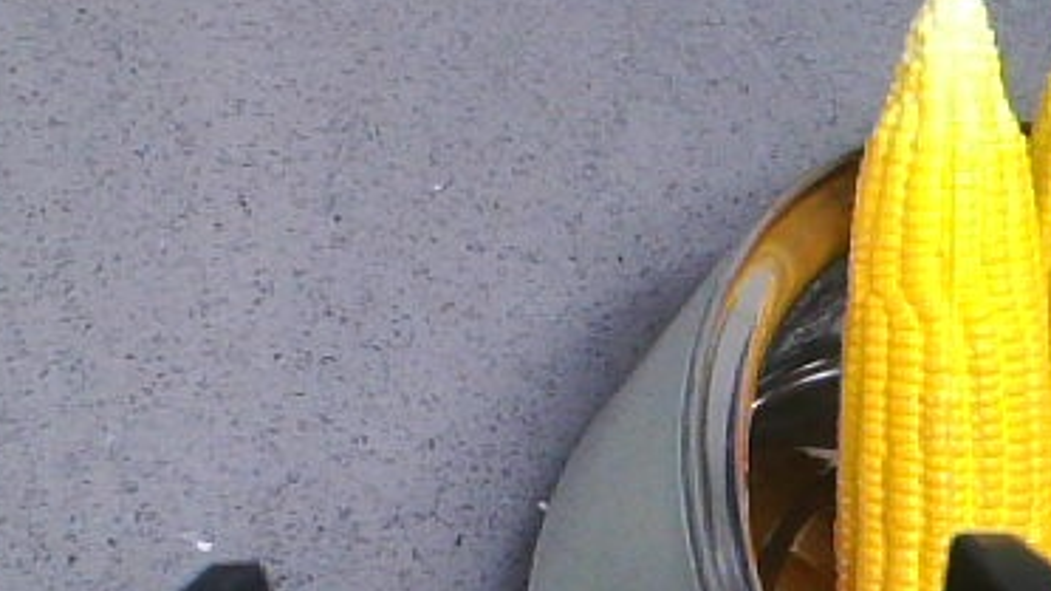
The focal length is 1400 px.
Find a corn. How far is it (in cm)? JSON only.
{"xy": [947, 346], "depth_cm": 31.3}
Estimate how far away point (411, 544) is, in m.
0.396
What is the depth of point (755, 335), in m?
0.311
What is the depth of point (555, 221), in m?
0.481
